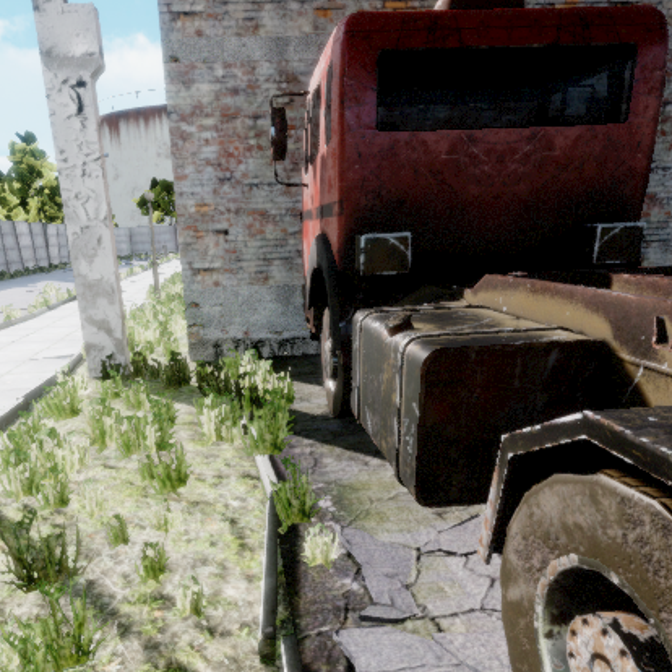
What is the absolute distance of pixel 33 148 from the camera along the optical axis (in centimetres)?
4724

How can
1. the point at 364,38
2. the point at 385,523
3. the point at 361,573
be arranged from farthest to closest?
the point at 364,38, the point at 385,523, the point at 361,573

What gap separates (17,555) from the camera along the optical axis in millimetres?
2651

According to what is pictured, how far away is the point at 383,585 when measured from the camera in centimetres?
289

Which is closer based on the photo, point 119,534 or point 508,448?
point 508,448

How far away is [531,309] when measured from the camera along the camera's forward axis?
10.6 feet

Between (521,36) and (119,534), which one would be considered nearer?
(119,534)

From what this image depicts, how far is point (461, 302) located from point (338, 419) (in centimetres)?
224

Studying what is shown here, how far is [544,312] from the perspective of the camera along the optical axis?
3.10 meters

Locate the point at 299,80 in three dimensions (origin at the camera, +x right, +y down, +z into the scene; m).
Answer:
(-0.61, -3.71, 8.27)

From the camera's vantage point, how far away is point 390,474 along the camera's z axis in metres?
4.41

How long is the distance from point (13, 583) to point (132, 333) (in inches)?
315

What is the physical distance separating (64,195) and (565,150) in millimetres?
6116

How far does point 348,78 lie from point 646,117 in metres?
2.66

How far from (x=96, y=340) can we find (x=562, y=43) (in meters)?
6.50

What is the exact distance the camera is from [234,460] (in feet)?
15.2

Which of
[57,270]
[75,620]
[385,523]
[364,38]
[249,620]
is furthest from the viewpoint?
[57,270]

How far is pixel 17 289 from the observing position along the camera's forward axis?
77.8 ft

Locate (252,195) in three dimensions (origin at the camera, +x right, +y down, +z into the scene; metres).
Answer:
(-1.36, -2.15, 8.39)

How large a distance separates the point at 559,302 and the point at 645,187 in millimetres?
3092

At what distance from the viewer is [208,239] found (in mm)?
8359

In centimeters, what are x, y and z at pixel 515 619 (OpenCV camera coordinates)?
(72, 116, 209)

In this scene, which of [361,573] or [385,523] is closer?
[361,573]
